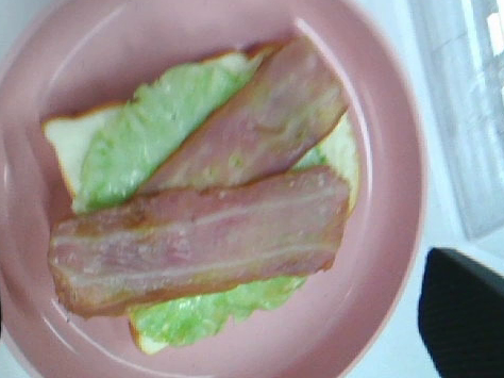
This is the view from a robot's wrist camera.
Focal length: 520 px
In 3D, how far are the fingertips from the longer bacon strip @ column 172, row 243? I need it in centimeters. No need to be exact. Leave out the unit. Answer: 10
